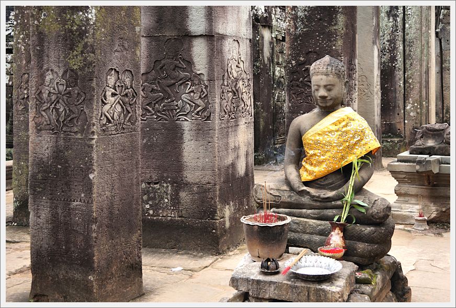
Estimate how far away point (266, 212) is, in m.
4.570
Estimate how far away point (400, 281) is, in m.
5.121
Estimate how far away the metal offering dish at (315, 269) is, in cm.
430.5
